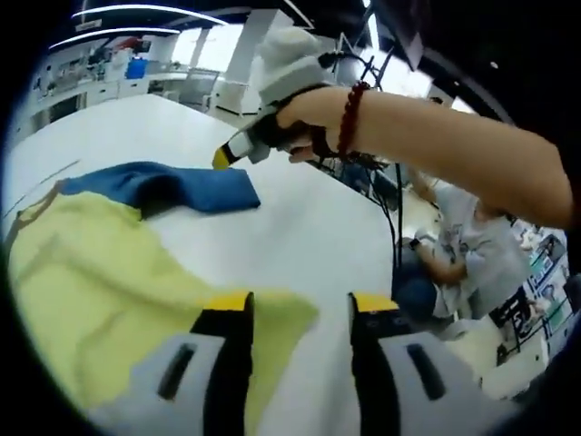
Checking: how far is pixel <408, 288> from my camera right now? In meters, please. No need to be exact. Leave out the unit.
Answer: 0.61
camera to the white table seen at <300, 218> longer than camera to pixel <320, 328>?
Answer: yes
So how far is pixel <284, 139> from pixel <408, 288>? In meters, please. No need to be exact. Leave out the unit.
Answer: 0.71
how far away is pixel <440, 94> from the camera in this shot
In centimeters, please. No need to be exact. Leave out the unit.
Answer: 285
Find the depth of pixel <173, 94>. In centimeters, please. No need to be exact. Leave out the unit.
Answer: 164
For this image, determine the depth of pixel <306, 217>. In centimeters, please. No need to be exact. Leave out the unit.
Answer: 29
